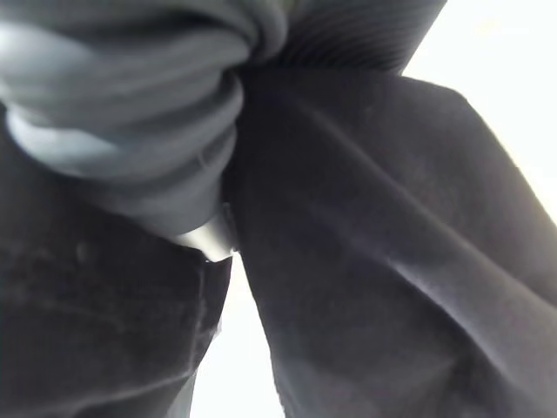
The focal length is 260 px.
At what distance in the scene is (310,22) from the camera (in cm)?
6.4

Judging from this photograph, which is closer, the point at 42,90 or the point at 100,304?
the point at 42,90

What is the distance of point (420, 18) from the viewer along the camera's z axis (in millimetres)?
65

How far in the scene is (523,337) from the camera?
0.070 metres

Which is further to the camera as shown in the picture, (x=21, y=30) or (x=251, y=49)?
(x=251, y=49)

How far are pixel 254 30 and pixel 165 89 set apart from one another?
20 millimetres

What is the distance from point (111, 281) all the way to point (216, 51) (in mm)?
56

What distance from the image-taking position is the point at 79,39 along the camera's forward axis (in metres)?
0.035

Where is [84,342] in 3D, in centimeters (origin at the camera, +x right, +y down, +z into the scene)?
(-4.0, 2.7, 5.7)

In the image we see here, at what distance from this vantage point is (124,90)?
0.040 metres

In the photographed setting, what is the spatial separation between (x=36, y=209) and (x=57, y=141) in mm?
16

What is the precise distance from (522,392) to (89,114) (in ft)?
0.399

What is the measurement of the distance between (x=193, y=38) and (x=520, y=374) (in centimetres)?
11.0

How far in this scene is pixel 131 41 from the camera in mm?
36

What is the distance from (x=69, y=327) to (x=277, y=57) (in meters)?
0.081

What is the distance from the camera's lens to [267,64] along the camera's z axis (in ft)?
0.229

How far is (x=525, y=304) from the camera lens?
7.2 centimetres

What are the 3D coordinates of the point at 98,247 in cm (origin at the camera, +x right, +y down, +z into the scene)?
(-4.1, 0.7, 6.3)

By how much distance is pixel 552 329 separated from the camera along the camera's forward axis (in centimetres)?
7.1

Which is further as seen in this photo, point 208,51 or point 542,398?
point 542,398

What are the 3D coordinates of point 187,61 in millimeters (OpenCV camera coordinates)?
(-13, -25, 42)
